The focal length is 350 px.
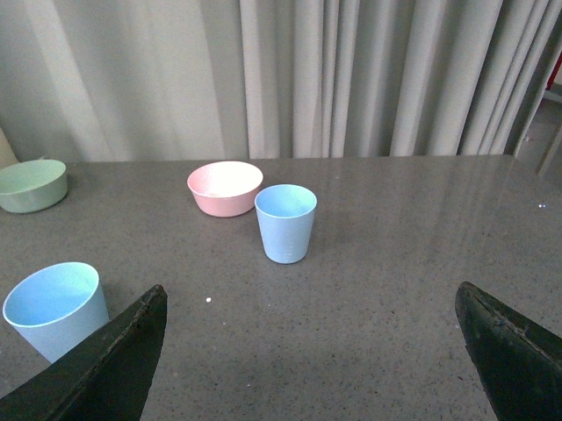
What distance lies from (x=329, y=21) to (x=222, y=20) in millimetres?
178

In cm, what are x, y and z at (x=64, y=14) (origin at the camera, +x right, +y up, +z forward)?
(-35.5, 32.9, 56.8)

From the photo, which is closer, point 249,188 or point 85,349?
point 85,349

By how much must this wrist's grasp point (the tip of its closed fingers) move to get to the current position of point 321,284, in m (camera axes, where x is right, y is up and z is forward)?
(0.041, -0.062, 0.322)

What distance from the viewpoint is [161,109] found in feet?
2.238

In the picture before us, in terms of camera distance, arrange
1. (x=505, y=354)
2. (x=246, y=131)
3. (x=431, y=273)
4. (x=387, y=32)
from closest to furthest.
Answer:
(x=505, y=354) < (x=431, y=273) < (x=387, y=32) < (x=246, y=131)

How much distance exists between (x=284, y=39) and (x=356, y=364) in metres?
0.535

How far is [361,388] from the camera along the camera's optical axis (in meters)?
0.315

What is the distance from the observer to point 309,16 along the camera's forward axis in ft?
1.863

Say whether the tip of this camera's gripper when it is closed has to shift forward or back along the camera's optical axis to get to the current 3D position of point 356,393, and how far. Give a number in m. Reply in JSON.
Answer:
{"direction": "forward", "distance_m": 0.211}

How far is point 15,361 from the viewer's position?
0.339 meters

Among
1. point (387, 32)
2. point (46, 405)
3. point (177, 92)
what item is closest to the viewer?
point (46, 405)

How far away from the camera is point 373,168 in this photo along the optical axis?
68.5 centimetres

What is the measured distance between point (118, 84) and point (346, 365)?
62.5 cm

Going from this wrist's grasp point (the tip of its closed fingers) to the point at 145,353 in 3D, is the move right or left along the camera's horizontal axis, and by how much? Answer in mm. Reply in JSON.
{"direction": "left", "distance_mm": 41}

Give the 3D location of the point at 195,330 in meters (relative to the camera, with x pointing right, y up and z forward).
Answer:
(-0.091, -0.122, 0.368)

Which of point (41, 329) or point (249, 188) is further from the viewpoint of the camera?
point (249, 188)

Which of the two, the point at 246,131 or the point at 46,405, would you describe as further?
the point at 246,131

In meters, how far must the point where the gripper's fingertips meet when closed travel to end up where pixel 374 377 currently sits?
0.269

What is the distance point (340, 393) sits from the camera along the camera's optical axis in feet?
1.021

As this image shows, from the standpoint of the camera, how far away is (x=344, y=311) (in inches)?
15.27

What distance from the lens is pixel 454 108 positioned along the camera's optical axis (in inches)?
26.43

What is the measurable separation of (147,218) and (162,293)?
47.7 centimetres

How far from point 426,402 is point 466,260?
22.1 centimetres

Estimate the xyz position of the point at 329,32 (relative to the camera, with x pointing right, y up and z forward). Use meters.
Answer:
(0.081, 0.305, 0.583)

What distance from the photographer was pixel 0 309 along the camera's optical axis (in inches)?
15.41

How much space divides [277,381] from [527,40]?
66.8 cm
